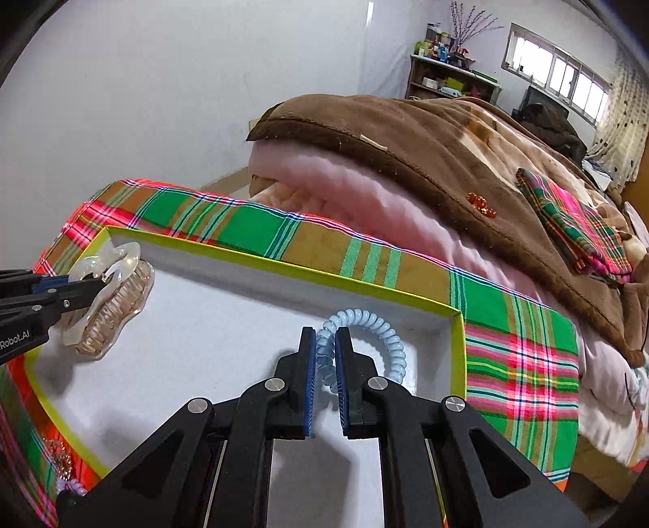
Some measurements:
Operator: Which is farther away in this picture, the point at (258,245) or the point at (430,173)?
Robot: The point at (430,173).
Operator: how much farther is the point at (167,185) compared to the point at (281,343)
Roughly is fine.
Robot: Around 10 cm.
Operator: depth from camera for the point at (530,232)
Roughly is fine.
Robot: Around 29 cm.
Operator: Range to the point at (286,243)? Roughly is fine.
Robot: Around 19 cm.
